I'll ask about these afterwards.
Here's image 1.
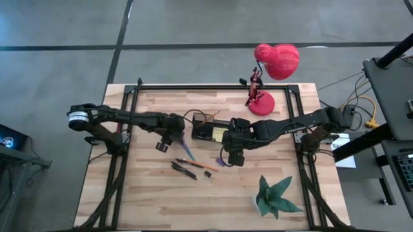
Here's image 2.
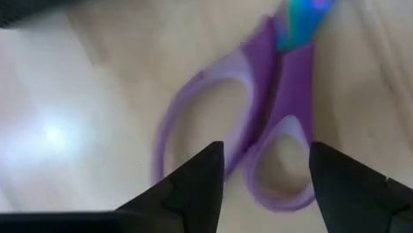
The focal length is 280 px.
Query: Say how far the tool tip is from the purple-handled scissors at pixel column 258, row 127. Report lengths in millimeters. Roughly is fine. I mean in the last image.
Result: 23 mm
